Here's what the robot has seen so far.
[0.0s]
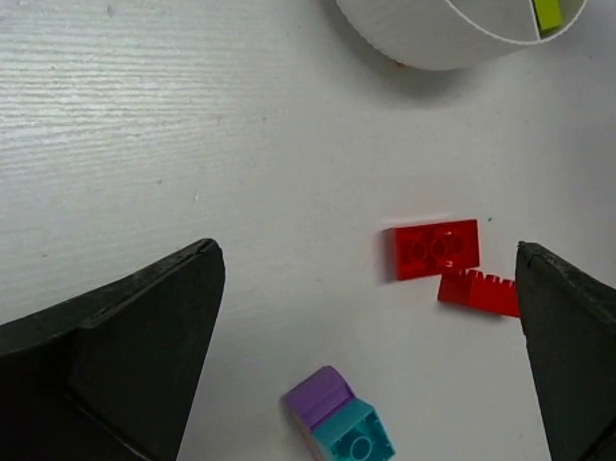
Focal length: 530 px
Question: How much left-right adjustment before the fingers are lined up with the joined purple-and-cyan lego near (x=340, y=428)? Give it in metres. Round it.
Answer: 0.02 metres to the left.

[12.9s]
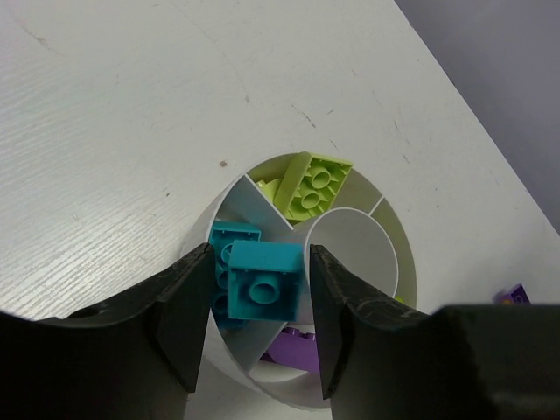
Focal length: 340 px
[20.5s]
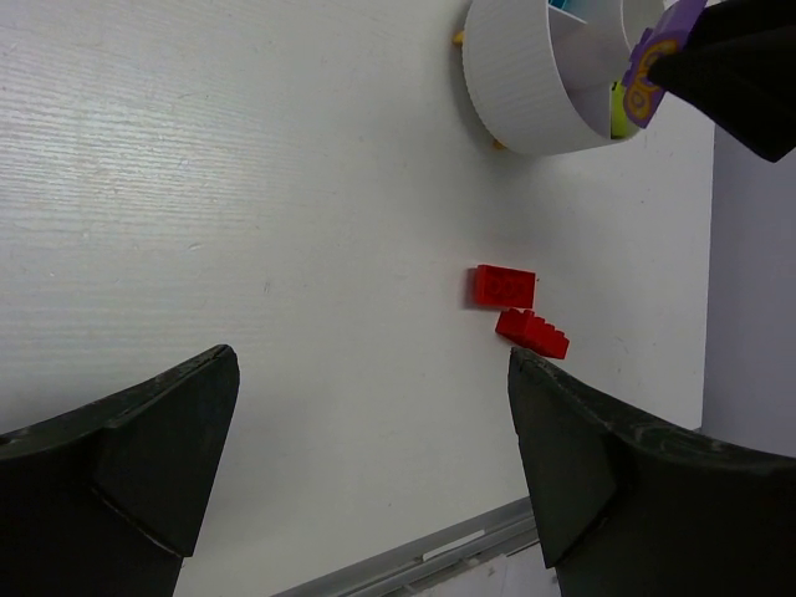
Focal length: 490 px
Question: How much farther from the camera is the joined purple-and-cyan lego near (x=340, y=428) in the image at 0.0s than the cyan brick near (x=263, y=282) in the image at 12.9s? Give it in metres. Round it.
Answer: 0.12 metres.

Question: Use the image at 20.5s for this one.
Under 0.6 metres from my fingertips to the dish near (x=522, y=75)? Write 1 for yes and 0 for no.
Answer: 1

